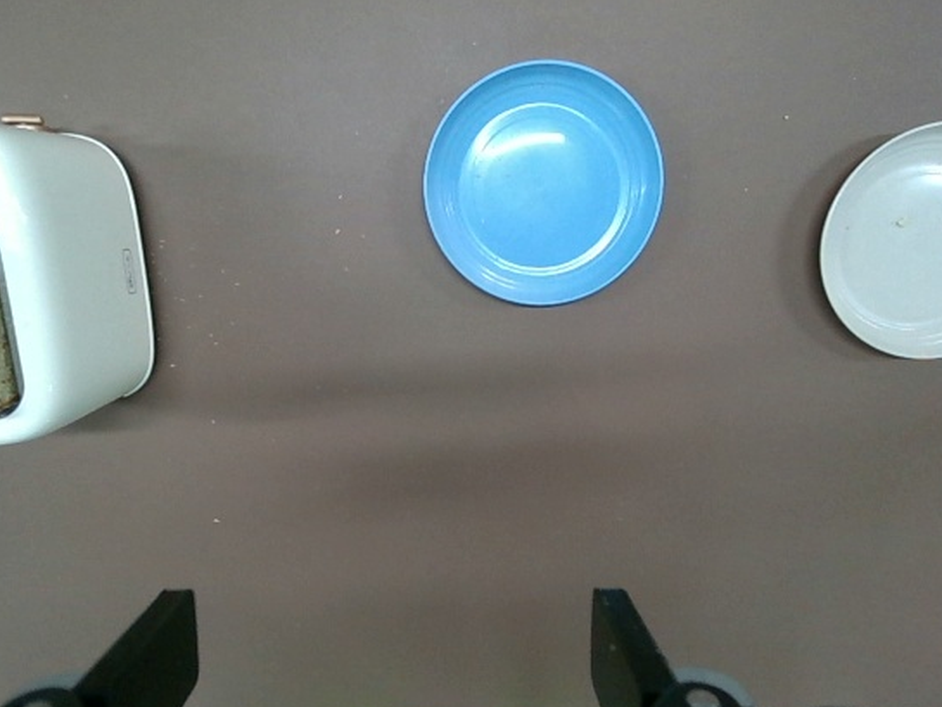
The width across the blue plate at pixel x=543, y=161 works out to 20 centimetres.
